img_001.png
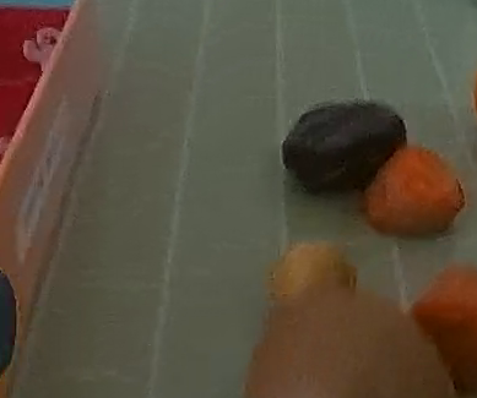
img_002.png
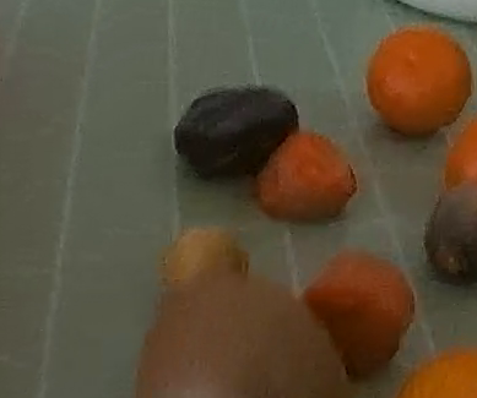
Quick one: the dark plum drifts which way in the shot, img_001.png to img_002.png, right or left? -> Left
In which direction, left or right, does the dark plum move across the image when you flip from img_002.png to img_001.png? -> Right
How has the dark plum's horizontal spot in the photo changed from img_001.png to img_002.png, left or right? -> Left
